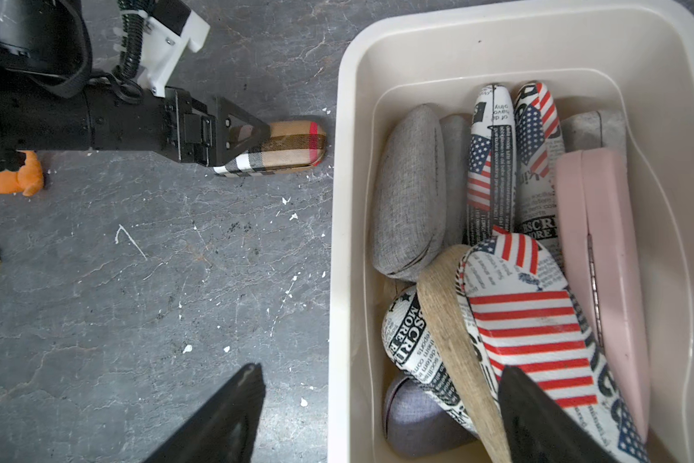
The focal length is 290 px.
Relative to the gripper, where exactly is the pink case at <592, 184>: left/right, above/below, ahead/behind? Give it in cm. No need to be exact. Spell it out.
Eleven centimetres to the right; three centimetres up; nine centimetres forward
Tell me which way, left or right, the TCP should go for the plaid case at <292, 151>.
Left
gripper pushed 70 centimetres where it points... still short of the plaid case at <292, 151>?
No
